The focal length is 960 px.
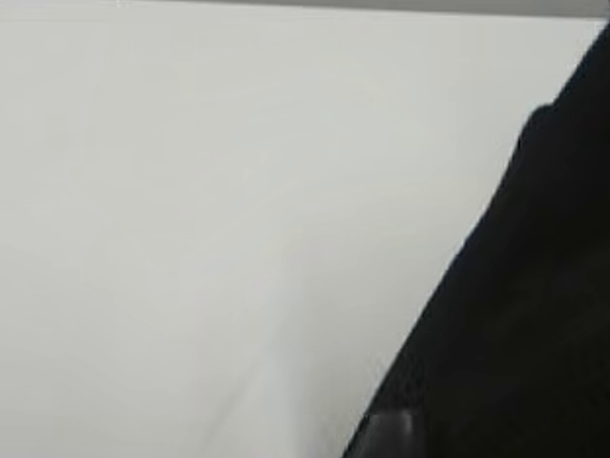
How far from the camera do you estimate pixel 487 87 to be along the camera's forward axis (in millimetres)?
470

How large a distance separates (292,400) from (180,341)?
0.04 metres

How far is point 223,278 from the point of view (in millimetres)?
364

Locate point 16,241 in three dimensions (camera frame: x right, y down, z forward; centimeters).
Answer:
(-10.4, 0.5, 37.0)

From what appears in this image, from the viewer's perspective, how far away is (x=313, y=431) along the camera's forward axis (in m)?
0.32

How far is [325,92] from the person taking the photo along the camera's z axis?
0.45 meters

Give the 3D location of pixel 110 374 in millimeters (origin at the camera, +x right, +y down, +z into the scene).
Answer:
(-64, 48, 331)

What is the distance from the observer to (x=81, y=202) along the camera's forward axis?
1.270 feet

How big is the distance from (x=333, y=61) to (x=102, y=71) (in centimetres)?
10.6

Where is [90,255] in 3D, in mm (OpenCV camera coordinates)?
(-78, 10, 369)

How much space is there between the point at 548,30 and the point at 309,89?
0.15 metres

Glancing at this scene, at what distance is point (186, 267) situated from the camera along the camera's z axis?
0.37 meters

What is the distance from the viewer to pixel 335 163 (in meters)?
0.41

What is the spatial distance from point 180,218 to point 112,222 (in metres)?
0.03

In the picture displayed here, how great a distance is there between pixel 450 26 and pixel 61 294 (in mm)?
254

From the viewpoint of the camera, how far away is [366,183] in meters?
0.41

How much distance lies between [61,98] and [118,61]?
0.117 feet

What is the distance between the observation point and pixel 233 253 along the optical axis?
14.68 inches
